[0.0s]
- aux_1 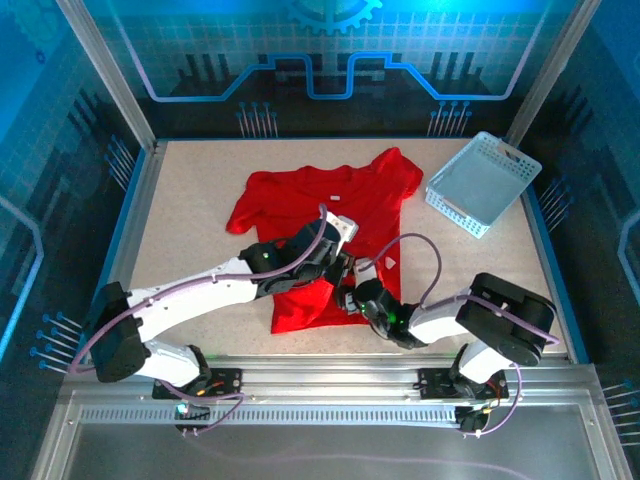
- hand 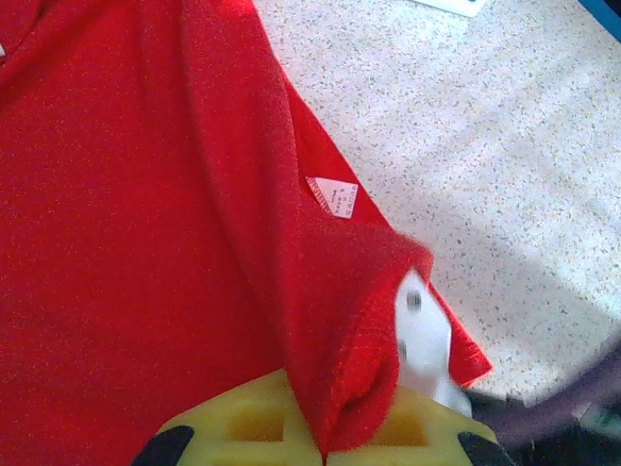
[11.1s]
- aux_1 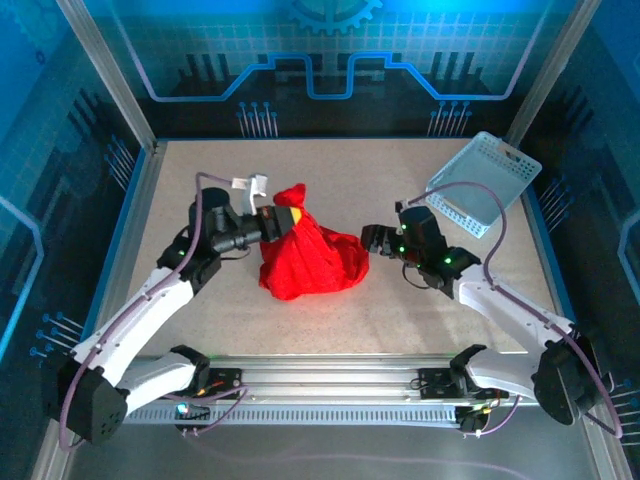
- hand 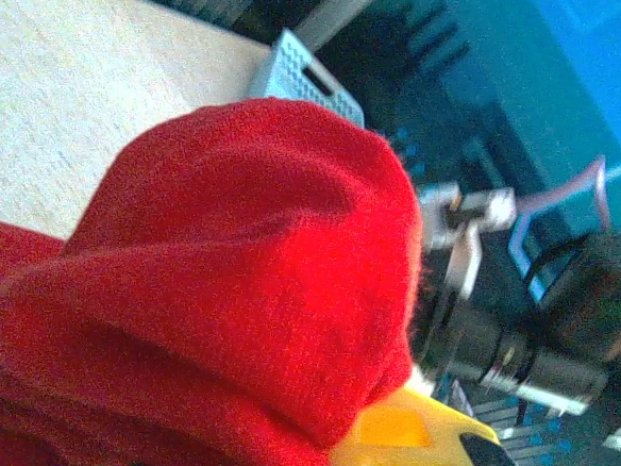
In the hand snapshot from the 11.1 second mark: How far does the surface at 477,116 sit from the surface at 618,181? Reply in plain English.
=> I'd say 23cm.
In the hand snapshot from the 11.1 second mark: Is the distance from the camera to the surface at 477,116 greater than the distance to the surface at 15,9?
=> Yes.
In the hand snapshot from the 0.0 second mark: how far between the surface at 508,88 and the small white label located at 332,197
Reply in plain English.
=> I'd say 23cm.
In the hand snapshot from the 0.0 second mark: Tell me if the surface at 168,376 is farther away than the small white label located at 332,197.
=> No.
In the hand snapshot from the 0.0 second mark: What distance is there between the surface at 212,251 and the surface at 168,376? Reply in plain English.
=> Around 7cm.
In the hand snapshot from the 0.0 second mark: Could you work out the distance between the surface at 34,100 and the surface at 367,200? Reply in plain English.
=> Close to 24cm.
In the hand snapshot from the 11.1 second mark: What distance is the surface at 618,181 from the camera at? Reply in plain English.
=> 60cm or so.
